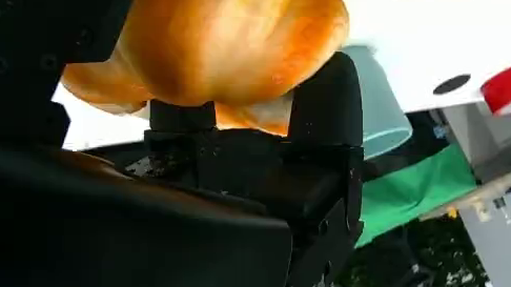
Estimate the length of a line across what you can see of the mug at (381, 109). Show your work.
True span ≈ 10.3 cm
Endpoints: (369, 48), (390, 150)
Apparent span = sqrt((390 - 369)^2 + (150 - 48)^2) = 104 px
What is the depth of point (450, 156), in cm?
105.3
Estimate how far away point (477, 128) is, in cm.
195.3
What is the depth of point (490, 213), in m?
2.34
